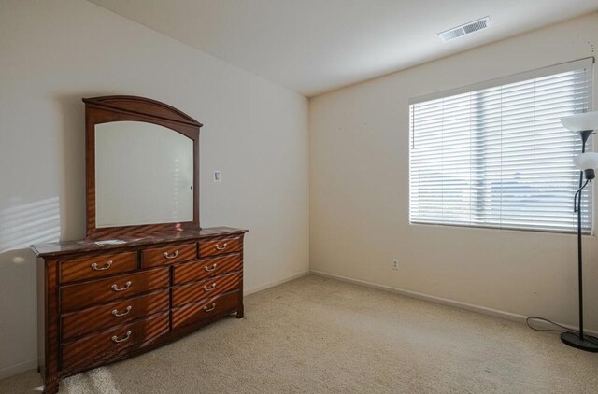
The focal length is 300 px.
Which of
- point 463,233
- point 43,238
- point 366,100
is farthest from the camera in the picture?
point 366,100

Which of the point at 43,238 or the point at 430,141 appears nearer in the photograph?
the point at 43,238

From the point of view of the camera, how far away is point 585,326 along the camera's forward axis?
2.57 metres

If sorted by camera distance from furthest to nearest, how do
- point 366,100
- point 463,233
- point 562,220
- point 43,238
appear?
1. point 366,100
2. point 463,233
3. point 562,220
4. point 43,238

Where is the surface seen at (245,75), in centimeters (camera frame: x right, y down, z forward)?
(-65, -148, 362)

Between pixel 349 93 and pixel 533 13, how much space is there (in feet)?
6.74

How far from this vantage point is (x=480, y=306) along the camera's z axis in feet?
10.1

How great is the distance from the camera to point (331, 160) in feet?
14.3

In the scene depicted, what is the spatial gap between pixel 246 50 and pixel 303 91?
4.43ft

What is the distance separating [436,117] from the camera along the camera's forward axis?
134 inches

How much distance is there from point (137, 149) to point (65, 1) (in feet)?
3.86

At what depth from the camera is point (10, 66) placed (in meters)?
2.03

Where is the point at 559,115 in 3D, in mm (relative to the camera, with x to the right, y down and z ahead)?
(2338, -735, 2672)

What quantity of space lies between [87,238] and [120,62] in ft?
4.94

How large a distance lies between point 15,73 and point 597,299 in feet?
15.8

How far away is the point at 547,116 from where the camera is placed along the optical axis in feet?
8.95

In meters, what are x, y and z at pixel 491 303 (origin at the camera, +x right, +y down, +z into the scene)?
(1.95, 1.09, 3.02)

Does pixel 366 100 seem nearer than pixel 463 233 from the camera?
No

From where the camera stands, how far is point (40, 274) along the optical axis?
2.02m

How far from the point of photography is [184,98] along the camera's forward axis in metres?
3.02

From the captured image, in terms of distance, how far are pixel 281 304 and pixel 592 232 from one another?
2.96 m

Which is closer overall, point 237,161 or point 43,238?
point 43,238

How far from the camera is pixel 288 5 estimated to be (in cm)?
236
